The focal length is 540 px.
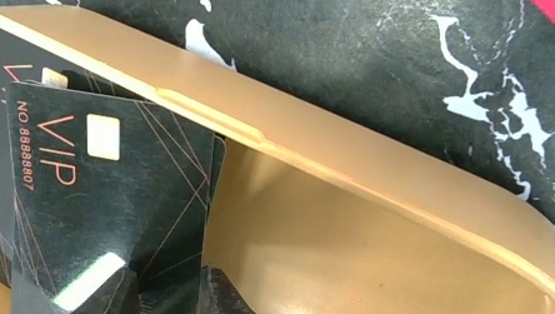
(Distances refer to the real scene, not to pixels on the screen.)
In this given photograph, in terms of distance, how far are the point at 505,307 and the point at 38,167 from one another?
121 mm

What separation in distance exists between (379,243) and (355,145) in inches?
1.45

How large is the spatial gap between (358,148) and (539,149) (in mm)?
43

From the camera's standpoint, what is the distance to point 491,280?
0.136 meters

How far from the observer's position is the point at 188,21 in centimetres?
15.2

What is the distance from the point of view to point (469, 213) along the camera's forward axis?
105 mm

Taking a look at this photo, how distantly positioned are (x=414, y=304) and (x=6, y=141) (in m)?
0.120

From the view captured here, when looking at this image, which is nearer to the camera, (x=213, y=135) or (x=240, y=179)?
(x=213, y=135)

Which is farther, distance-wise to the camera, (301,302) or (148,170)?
(301,302)

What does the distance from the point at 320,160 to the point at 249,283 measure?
7.0 cm

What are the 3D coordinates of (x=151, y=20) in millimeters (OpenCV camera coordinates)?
(-36, -39, 156)

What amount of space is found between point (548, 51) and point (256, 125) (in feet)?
0.211

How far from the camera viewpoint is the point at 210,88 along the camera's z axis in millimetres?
122

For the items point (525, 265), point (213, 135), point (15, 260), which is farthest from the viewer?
point (15, 260)

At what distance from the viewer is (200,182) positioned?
0.130 meters

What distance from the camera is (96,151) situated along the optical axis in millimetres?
129

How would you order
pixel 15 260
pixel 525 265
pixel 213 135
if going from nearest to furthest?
pixel 525 265, pixel 213 135, pixel 15 260

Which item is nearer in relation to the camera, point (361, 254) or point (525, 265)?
point (525, 265)

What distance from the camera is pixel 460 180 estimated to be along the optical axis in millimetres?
121

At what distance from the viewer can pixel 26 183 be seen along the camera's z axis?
13.6 cm

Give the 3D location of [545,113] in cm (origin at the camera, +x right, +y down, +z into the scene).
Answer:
(5.7, -0.9, 12.9)

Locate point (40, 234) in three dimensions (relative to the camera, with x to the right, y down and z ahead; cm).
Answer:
(-6.5, 2.1, 14.0)

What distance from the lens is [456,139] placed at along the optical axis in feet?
0.448
